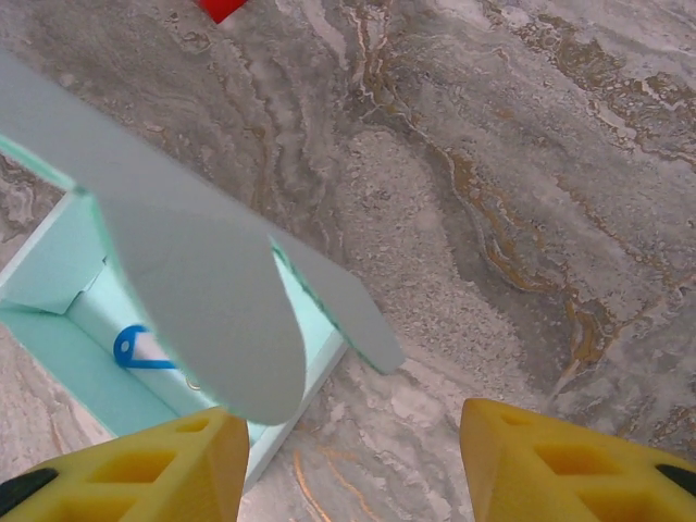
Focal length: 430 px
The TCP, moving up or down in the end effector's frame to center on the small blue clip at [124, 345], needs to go 66 mm down.
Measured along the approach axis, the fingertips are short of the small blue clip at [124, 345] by 118 mm.
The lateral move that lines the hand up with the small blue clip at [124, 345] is 122 mm to the left.
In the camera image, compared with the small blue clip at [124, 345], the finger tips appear lower.
